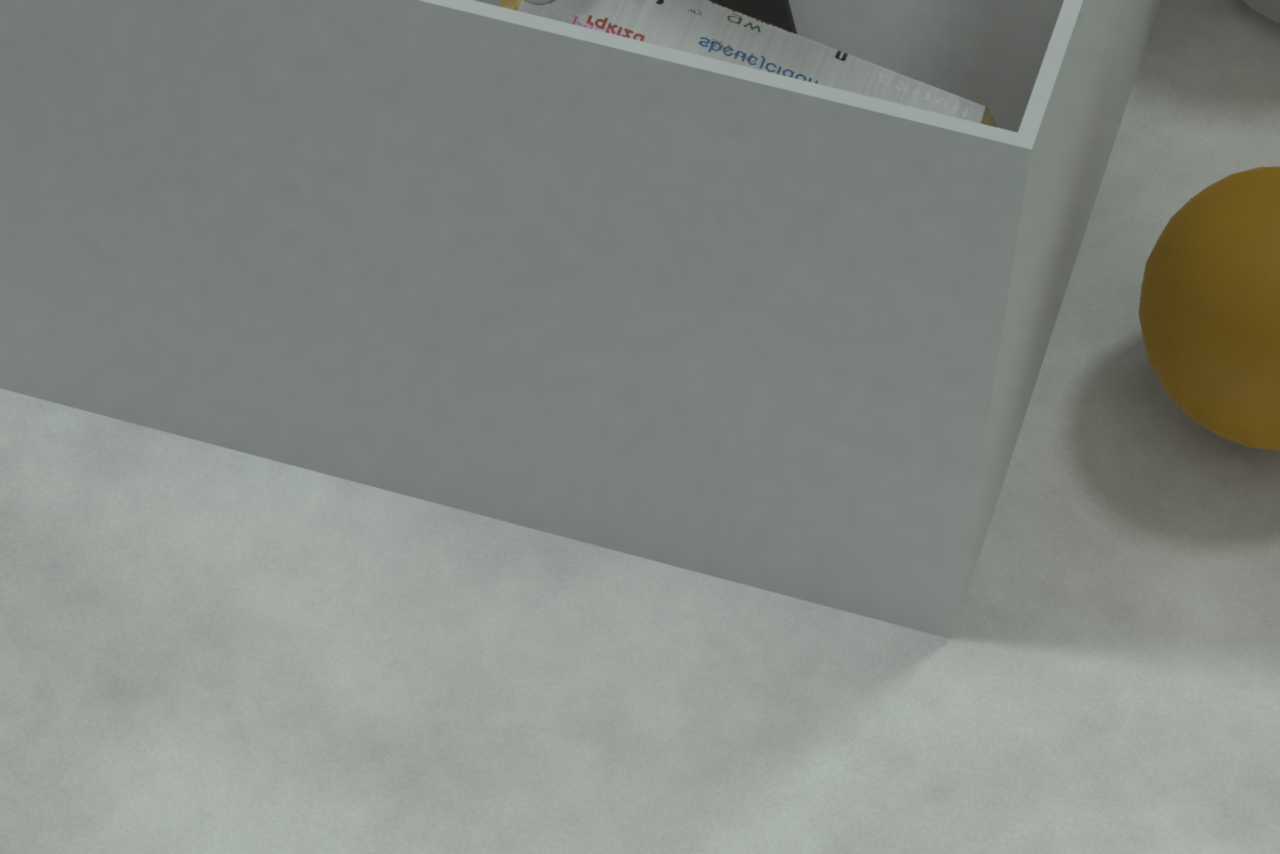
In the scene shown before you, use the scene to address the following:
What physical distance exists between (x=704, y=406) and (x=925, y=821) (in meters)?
0.111

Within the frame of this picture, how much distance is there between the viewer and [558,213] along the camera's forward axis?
0.956 m

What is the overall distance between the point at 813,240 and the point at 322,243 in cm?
12.4

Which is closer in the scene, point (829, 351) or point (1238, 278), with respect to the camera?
point (829, 351)

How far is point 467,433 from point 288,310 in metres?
0.054

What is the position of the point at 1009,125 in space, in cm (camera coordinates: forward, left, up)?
(114.0, -10.1, 8.2)

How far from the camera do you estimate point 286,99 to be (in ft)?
3.135

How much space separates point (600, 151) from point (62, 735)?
19.5 centimetres

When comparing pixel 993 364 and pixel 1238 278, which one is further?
pixel 1238 278

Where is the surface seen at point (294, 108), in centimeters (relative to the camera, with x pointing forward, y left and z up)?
(95.7, 7.9, 7.3)

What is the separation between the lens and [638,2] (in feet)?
3.276

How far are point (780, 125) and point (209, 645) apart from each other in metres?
0.206

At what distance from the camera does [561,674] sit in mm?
1013

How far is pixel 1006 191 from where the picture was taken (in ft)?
2.982

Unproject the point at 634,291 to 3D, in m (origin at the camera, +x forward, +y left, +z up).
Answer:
(0.968, 0.001, 0.031)

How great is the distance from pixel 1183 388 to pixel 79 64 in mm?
286

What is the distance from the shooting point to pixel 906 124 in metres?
0.903

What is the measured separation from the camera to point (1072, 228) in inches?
42.17

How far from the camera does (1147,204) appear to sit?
1.127 meters

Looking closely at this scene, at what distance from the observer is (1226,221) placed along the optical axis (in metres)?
1.036
